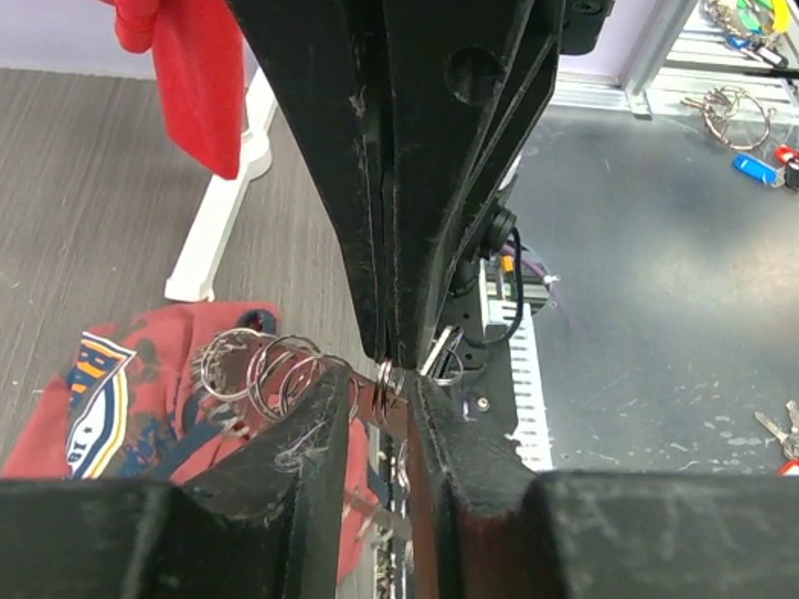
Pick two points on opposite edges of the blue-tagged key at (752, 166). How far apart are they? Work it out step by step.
Physical span ~ 5.5 cm
Edges: (735, 157), (780, 182)
Apparent span = sqrt((780 - 735)**2 + (182 - 157)**2) = 51 px
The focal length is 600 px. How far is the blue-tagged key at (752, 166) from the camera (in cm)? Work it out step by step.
Depth = focal length * physical span / apparent span = 600 * 5.5 / 51 = 64.7 cm
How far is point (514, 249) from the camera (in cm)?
56.8
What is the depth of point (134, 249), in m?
0.540
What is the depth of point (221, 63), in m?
0.367
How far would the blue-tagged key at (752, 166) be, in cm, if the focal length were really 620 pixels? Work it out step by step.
Depth = focal length * physical span / apparent span = 620 * 5.5 / 51 = 66.9 cm
